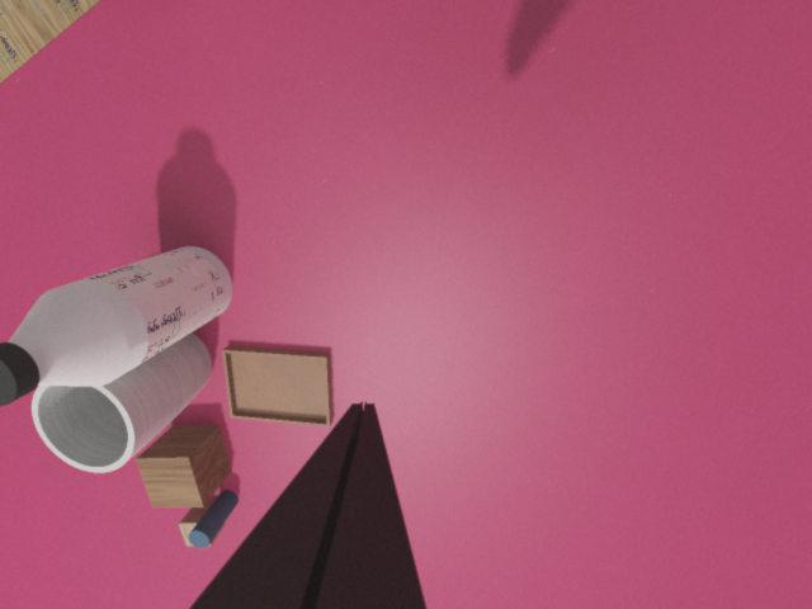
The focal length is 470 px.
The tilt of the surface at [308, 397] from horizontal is 0 degrees.
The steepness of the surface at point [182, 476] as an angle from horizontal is 0 degrees.
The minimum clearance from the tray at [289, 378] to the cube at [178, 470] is 24 mm.
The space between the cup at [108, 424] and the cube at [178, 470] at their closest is 31 mm.
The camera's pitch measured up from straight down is 20 degrees.
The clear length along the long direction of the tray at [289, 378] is 89 mm.
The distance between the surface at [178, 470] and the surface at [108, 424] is 69 mm.
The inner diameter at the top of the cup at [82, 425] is 69 mm.
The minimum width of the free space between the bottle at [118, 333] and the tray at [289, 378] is 28 mm.
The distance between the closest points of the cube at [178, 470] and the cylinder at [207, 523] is 23 mm.
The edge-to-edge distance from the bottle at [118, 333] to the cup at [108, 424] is 8 mm.
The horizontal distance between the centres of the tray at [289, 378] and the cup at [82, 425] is 100 mm.
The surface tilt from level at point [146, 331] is 90 degrees.
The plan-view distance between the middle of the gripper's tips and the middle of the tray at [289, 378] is 174 mm.
